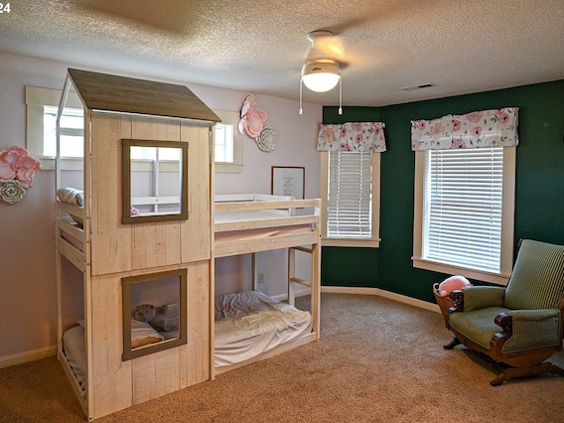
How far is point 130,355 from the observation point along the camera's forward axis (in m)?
2.65

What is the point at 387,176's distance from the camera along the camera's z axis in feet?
16.7

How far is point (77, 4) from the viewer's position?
222cm

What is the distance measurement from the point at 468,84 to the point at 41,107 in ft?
12.0

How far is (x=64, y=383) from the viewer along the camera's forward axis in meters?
2.95

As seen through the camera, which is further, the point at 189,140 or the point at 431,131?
the point at 431,131

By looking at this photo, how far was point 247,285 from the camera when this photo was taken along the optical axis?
4570 millimetres

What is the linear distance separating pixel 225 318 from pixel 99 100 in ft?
6.61

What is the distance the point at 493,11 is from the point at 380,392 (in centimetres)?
242

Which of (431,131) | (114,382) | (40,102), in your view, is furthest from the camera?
(431,131)

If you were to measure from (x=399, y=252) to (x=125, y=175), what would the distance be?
3456 millimetres

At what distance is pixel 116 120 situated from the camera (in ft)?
8.25

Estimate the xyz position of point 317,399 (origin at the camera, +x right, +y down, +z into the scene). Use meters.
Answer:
(0.23, 1.23, 2.79)

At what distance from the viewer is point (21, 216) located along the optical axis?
10.5ft

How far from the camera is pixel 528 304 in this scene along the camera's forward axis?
132 inches

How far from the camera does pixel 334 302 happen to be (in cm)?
487

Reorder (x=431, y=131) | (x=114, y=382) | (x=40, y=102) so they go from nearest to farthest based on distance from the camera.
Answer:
1. (x=114, y=382)
2. (x=40, y=102)
3. (x=431, y=131)

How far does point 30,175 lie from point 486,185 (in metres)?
4.07

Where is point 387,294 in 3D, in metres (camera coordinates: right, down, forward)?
(1.28, 1.00, 5.15)

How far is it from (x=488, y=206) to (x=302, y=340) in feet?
7.51

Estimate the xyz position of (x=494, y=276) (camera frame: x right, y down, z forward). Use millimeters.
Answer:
(2071, 633, 4141)

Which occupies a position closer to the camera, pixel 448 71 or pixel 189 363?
pixel 189 363

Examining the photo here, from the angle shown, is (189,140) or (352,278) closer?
(189,140)
